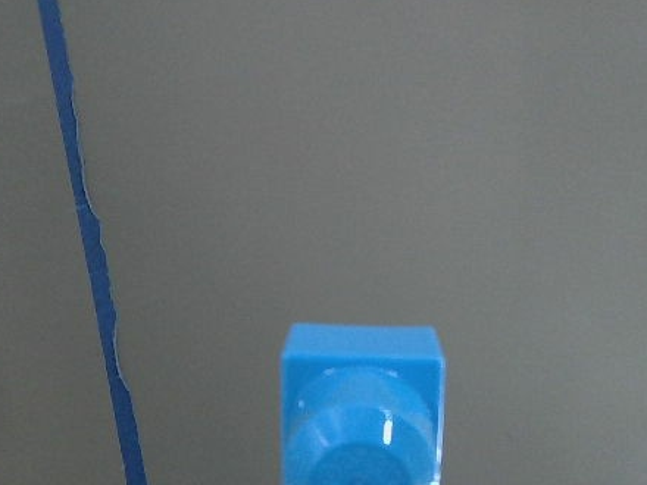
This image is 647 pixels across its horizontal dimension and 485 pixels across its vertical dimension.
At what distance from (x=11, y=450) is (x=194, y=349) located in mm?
102

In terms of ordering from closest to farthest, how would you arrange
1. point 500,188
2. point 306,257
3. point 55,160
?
point 55,160 → point 306,257 → point 500,188

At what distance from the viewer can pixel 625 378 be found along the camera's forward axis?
0.420 meters

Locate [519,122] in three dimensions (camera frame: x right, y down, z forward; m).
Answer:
(0.113, -0.069, 0.401)

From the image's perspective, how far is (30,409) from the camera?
33.5cm

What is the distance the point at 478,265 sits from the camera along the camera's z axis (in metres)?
0.395

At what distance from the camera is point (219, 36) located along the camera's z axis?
1.172 feet

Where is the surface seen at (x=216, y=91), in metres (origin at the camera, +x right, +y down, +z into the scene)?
(-0.055, -0.078, 0.357)

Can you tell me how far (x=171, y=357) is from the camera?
35.2 centimetres

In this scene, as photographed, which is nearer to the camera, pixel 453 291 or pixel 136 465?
pixel 136 465

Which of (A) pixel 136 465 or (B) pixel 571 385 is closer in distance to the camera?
(A) pixel 136 465

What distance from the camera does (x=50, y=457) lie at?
0.338 m

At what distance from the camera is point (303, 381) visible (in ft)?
0.454

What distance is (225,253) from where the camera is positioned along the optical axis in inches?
14.13

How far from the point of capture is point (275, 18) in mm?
364

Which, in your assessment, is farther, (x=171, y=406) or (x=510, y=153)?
(x=510, y=153)

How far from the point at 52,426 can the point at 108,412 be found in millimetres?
28

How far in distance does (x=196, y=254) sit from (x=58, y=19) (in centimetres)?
13.4

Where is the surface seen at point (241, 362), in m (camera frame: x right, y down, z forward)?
(-0.043, 0.064, 0.361)

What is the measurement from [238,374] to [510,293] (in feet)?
0.539

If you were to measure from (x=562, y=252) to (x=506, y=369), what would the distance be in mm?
77

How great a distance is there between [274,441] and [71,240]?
15.0 centimetres

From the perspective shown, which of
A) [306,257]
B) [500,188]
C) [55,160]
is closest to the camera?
[55,160]
